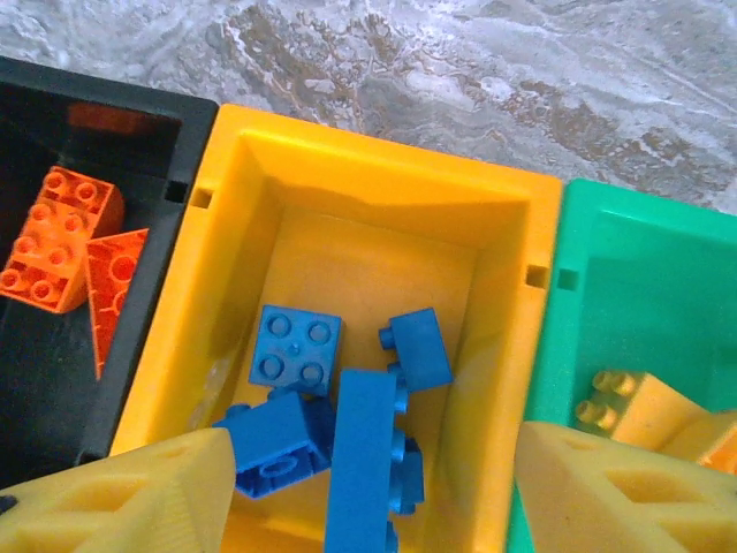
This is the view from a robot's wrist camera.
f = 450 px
- nearest to tool tip (the yellow-orange bin @ (380, 156) vs the black bin @ (150, 115)): the yellow-orange bin
- the green bin @ (645, 232) from fingertips, gripper axes: right: 9.3 centimeters, then up: 2.1 centimeters, then forward: 7.4 centimeters
